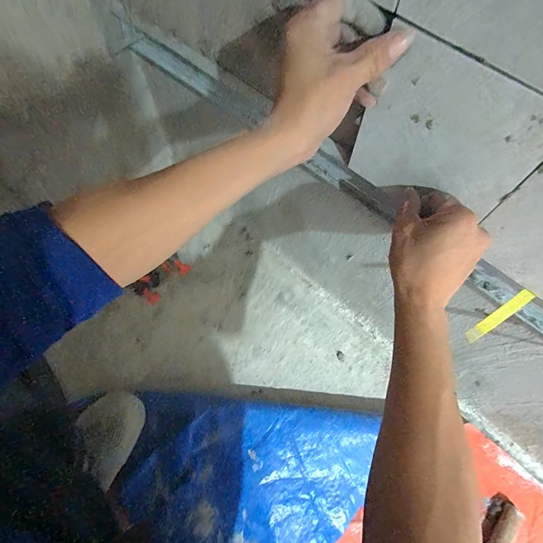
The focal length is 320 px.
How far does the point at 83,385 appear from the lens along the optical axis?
600mm

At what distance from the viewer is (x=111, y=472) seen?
558mm

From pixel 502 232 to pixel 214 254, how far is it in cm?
58.5

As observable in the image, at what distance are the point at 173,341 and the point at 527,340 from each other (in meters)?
0.599

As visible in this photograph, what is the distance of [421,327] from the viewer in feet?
0.872

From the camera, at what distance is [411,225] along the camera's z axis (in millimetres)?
290

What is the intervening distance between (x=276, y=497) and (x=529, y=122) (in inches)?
23.93

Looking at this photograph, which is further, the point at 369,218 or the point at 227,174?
the point at 369,218

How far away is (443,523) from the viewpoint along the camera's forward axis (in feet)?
0.626

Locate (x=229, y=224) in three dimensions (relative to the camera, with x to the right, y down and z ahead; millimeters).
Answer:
(-98, -108, 768)

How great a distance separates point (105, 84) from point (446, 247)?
625 mm

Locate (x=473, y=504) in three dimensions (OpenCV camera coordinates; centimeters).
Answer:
(13.2, 15.3, 19.7)

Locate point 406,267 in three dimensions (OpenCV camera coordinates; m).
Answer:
(0.121, -0.003, 0.284)

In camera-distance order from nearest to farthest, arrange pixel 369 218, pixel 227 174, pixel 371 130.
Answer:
pixel 227 174
pixel 371 130
pixel 369 218

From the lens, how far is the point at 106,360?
629 mm

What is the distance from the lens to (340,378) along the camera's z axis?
0.642m

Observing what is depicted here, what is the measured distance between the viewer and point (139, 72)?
0.604 m

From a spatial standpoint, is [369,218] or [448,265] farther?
[369,218]

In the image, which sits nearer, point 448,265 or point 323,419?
point 448,265

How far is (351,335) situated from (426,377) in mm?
440

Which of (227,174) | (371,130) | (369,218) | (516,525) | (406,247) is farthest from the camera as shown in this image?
(516,525)

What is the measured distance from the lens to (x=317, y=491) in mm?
543

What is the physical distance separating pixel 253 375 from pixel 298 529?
27.1 centimetres
